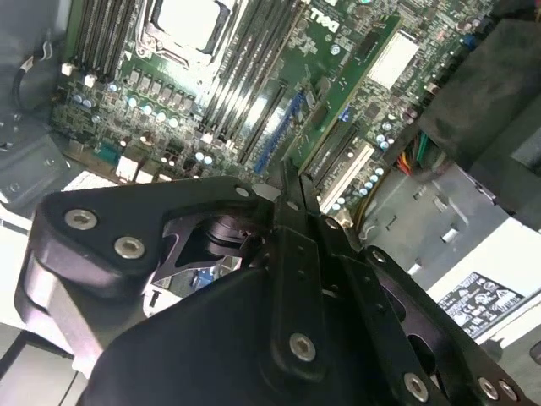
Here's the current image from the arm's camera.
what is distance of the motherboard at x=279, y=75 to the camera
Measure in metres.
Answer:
roughly 0.302 metres
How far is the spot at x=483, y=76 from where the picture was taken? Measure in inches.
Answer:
roughly 9.5 inches
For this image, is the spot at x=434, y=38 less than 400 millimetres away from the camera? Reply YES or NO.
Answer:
YES
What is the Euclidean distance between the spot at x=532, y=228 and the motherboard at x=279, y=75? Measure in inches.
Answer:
roughly 8.8 inches
